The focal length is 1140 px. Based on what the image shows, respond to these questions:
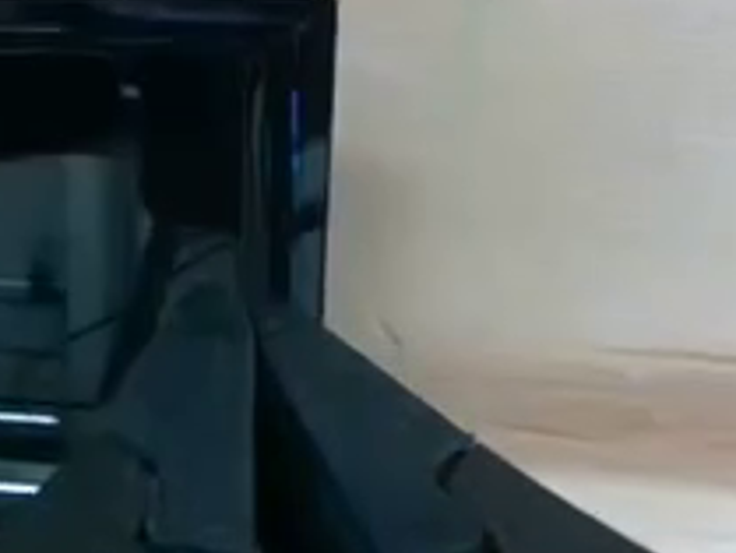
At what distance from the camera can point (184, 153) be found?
4.74 inches

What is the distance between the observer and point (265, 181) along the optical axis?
0.123 meters

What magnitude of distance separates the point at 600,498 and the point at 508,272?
0.102 feet

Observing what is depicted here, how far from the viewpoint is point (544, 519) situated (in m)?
0.070

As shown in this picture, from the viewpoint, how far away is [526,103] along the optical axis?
0.126m

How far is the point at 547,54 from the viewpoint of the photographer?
0.124 meters

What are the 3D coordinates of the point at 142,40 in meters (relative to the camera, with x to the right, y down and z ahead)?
(-0.024, -0.025, 0.117)

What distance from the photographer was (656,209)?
13.2 cm

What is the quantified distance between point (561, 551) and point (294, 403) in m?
0.025

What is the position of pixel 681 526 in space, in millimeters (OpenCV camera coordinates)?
(36, 29, 148)

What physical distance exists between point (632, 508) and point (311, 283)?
4.8cm

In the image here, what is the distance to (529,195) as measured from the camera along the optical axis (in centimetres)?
13.1

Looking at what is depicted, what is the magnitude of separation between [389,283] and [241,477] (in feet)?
0.211

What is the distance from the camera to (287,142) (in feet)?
0.403

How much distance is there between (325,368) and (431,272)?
45 mm

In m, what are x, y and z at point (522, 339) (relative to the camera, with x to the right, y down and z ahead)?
(0.017, 0.007, 0.138)

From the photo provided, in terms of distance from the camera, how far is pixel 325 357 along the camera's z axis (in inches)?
3.63
